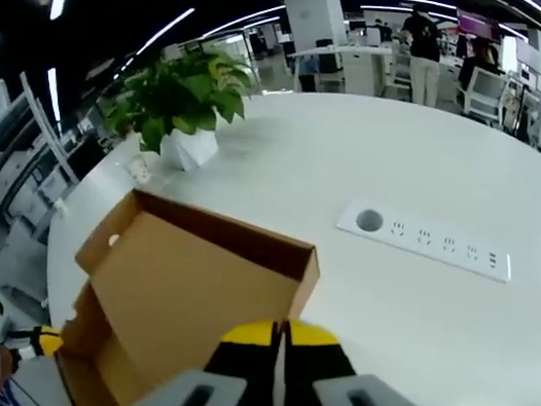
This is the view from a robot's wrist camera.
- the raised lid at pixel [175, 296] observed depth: 0.174 metres
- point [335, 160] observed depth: 0.423 metres
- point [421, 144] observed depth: 0.405 metres
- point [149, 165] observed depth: 0.688 metres
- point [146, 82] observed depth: 0.337 metres
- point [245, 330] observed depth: 0.092 metres
